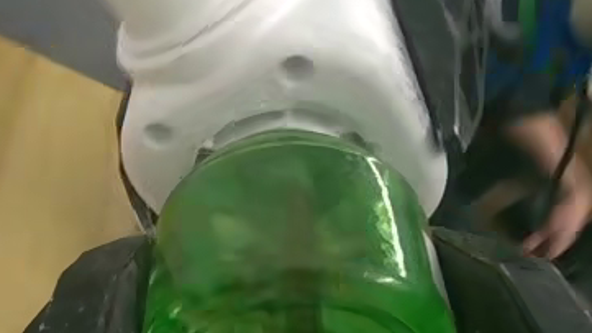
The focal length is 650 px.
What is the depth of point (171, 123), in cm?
10.3
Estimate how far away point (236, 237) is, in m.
0.084
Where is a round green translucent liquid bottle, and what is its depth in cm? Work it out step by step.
Position in the image: (297, 323)
Edge pixels: (150, 287), (437, 287)
Apparent size = 437 - 150 = 287 px
Actual size ≈ 3.7 cm
Distance from the camera = focal length · actual size / apparent size = 650 · 3.7 / 287 = 8.4 cm
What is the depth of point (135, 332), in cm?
8.4
